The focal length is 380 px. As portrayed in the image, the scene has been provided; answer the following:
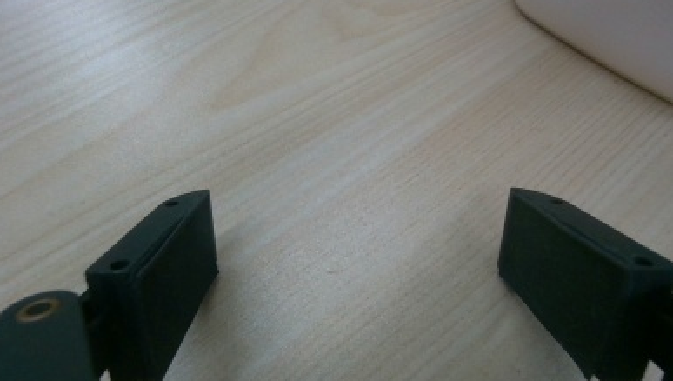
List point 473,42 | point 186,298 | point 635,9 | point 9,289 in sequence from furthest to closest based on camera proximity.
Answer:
point 473,42 > point 635,9 > point 9,289 > point 186,298

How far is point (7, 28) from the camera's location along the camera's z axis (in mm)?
146

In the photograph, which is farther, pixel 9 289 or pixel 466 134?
pixel 466 134

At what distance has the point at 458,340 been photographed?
9.7 centimetres

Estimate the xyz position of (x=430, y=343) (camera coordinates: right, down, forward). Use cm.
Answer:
(2.4, 3.9, 9.6)

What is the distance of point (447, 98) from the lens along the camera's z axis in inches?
5.33

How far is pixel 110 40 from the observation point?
144 millimetres

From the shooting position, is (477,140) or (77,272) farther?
(477,140)

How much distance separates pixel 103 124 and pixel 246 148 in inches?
1.99

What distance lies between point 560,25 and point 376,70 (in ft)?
0.238

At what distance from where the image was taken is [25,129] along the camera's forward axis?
0.123m

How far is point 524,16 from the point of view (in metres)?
0.159

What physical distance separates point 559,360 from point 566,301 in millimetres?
31

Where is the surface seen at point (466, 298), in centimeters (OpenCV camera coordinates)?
(3.5, 2.9, 10.2)

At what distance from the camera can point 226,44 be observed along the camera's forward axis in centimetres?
14.5

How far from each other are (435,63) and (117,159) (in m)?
0.117

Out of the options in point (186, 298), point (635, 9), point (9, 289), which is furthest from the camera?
point (635, 9)

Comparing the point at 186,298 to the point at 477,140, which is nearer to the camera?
the point at 186,298

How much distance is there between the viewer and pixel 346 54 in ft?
0.474

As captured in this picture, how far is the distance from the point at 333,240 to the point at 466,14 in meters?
0.115

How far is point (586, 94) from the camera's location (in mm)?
138

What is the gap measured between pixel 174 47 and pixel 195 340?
4.28 inches

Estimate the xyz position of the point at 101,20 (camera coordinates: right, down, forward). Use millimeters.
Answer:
(-96, -70, 150)
